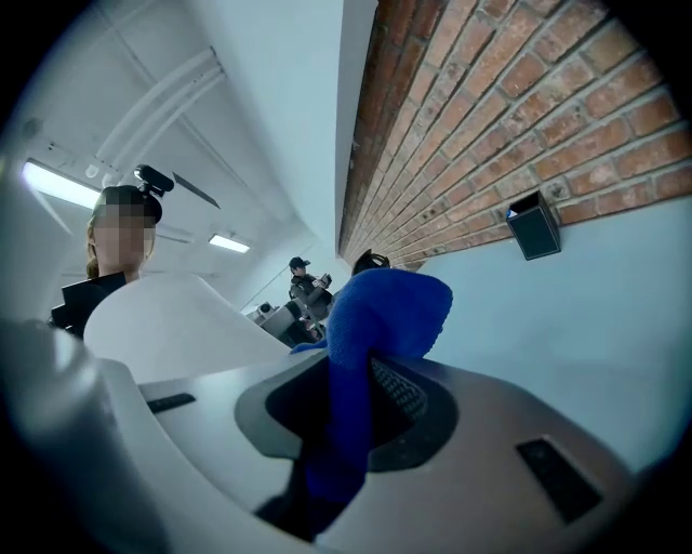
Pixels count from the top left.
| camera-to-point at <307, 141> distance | 71.4 cm |
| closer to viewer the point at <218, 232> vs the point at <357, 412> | The point at <357, 412> |
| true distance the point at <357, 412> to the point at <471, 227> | 66.5 cm |
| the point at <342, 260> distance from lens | 448.5 cm |
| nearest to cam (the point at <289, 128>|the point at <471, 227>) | The point at <471, 227> |
